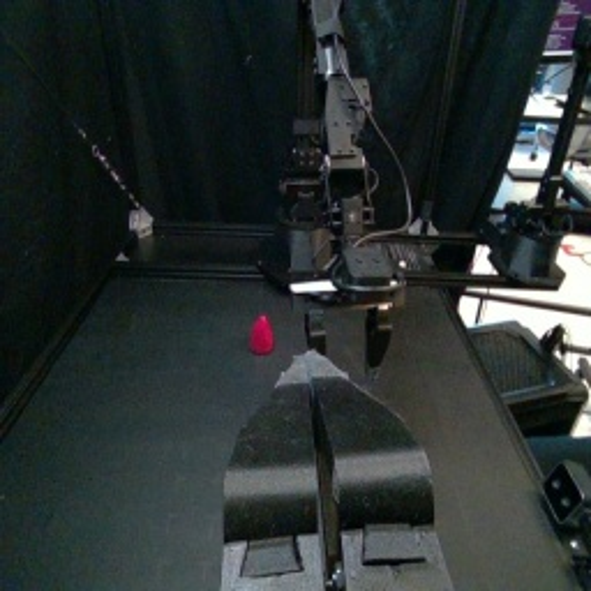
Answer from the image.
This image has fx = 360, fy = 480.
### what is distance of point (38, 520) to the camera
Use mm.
That's 477 millimetres.

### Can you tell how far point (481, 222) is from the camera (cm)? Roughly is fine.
Maybe 109 centimetres.

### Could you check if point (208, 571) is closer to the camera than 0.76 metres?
yes

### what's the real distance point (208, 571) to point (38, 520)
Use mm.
I get 245 millimetres.

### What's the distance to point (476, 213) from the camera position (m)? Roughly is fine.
1.09 metres or so.

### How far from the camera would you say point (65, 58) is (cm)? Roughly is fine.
Somewhere near 76 centimetres.

